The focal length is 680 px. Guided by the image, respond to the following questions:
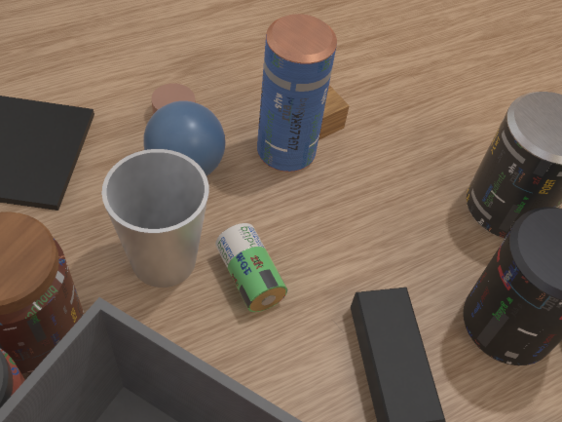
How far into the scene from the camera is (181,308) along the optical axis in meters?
0.514

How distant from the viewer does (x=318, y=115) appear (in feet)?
1.797

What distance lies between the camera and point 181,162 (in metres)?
0.483

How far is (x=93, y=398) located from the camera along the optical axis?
0.433m

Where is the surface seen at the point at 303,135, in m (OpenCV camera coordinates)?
(0.018, -0.061, 0.558)

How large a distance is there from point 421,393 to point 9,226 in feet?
0.953

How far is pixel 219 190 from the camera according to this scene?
58.1 centimetres

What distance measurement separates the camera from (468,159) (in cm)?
62.5

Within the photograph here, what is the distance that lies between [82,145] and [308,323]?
25.2 cm

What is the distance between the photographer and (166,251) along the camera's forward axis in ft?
1.539

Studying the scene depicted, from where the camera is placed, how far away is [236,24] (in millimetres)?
705

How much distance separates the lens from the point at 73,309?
0.461m

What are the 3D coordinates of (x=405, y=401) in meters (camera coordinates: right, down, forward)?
(0.085, 0.129, 0.457)

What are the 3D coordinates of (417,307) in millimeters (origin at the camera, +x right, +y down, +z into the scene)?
(107, 76, 531)

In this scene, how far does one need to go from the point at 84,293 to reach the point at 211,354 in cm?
10.8
